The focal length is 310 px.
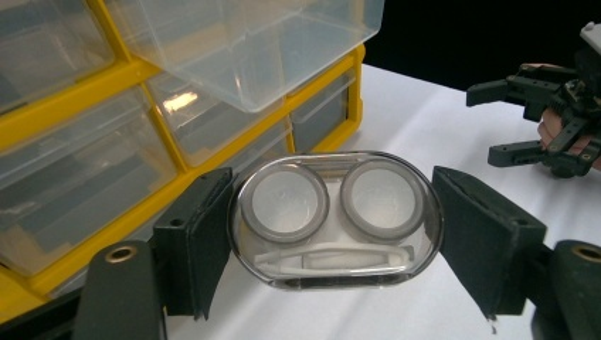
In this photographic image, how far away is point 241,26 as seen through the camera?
12.1 centimetres

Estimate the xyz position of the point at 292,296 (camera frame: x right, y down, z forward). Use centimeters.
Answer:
(-0.8, 12.1, 29.3)

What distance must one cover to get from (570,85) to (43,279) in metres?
0.457

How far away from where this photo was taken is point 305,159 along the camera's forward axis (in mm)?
88

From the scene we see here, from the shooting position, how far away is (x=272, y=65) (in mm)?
138

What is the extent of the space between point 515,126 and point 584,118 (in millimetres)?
162

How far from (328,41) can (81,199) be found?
18.0 cm

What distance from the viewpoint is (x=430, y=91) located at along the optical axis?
0.509m

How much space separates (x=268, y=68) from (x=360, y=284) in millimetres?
100

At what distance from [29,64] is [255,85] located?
11.8 centimetres

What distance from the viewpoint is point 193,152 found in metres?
0.247

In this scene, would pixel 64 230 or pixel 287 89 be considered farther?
pixel 64 230

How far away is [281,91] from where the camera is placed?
146 millimetres

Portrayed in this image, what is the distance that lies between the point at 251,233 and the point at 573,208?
15.59 inches

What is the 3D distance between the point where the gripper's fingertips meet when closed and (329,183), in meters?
0.029

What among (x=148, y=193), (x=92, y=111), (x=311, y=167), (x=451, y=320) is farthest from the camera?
(x=451, y=320)

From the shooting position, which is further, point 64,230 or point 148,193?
point 148,193

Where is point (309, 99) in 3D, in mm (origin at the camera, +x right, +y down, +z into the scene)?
(10, -77, 335)

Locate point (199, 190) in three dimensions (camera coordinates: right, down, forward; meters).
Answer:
(-0.028, 0.006, 0.084)

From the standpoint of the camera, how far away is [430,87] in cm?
51.8

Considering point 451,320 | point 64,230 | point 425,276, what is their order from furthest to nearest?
point 425,276 > point 451,320 > point 64,230

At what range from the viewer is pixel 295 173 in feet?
0.275

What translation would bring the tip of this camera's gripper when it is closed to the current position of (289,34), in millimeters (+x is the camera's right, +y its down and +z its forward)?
(-15, -69, 26)

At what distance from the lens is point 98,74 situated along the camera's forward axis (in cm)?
17.5

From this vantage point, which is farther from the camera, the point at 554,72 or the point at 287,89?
the point at 554,72

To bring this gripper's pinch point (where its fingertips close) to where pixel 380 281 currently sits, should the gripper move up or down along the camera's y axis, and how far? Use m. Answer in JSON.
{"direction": "down", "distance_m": 0.021}

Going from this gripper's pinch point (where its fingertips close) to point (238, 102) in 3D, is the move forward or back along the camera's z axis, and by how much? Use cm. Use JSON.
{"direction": "forward", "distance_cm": 2.6}
